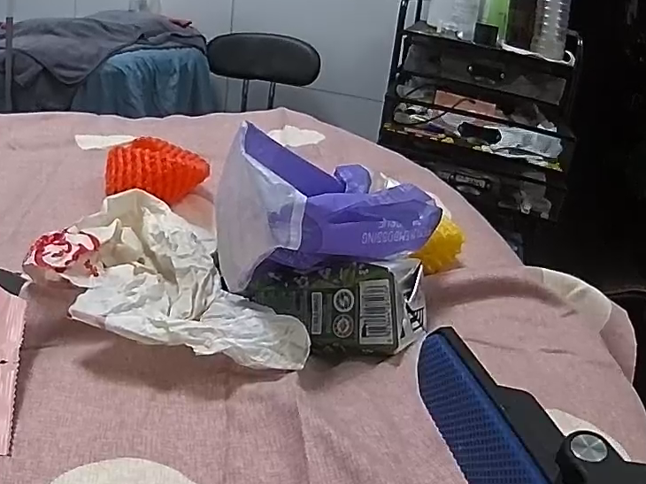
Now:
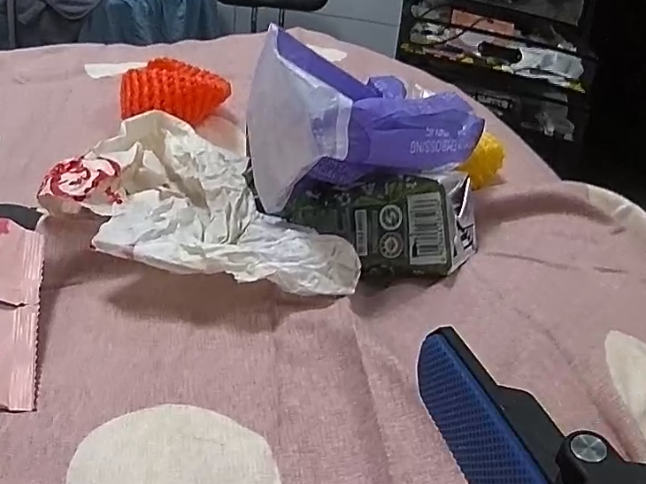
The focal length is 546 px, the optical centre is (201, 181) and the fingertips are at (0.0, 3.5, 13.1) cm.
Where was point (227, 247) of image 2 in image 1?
[190, 323]
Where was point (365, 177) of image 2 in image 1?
[322, 263]
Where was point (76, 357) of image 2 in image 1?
[49, 413]
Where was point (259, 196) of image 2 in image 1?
[224, 276]
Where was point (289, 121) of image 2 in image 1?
[250, 214]
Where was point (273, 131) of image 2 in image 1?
[237, 221]
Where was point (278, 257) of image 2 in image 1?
[234, 333]
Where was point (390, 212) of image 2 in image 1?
[344, 296]
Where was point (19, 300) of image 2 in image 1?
[0, 357]
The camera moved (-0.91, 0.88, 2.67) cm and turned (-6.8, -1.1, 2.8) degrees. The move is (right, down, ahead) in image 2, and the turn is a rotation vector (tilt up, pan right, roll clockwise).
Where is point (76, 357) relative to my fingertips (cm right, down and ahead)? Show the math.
Match in image 1: (49, 413)
Lens distortion: too large to triangulate
Estimated depth ≈ 20.2 cm
Right of the camera ≈ -4.9 cm
Down from the camera ≈ 6.9 cm
Offset = (right, down, depth) − fingertips = (-4.9, 6.9, 20.2) − (0.0, 3.5, 13.1) = (-4.9, 3.4, 7.1) cm
Between the fingers? no
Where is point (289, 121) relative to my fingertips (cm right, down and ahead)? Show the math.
Match in image 1: (250, 214)
Lens distortion: too large to triangulate
Estimated depth ≈ 22.3 cm
Right of the camera = (x − centre x) × depth / focal length = (289 − 201) × 22.3 / 546 = 3.6 cm
Down from the camera = (y − centre y) × depth / focal length = (121 − 181) × 22.3 / 546 = -2.5 cm
Offset = (right, down, depth) − fingertips = (3.6, -2.5, 22.3) − (0.0, 3.5, 13.1) = (3.6, -6.0, 9.2) cm
Between the fingers? no
